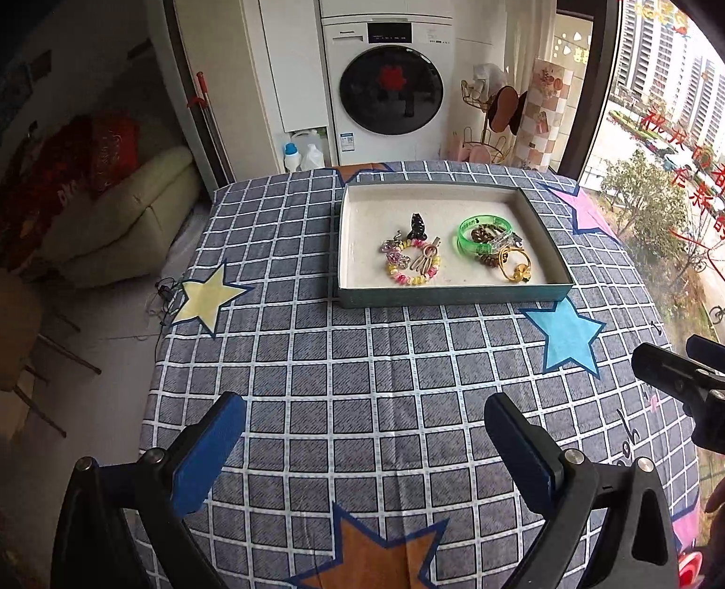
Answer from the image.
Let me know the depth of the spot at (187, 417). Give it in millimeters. 263 mm
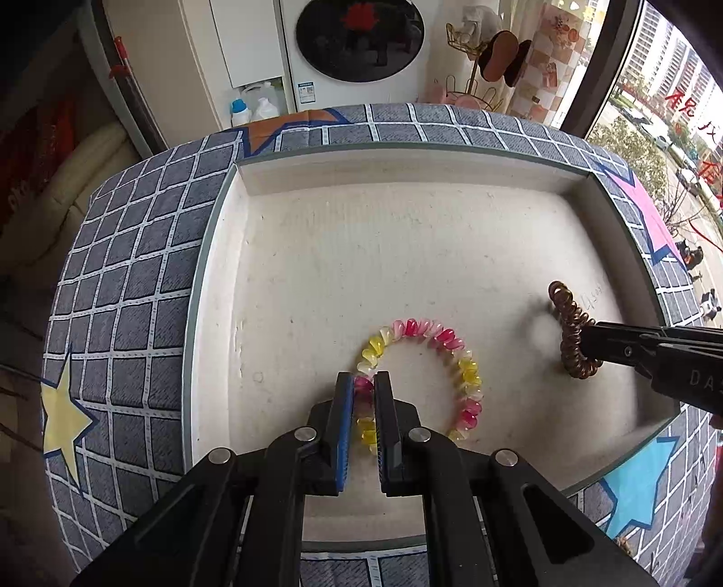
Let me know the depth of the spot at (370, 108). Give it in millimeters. 224 mm
